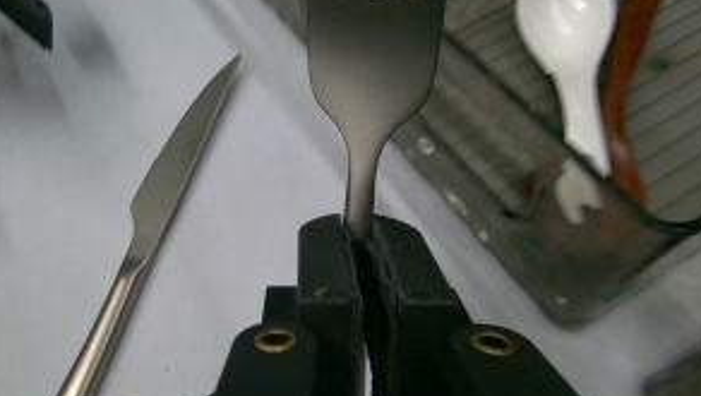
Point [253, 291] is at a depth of 20.2 centimetres.
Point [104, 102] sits 26.3 centimetres from the camera.
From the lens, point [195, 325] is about 19.6 centimetres away.
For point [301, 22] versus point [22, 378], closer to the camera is point [22, 378].
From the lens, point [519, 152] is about 16.7 centimetres away.
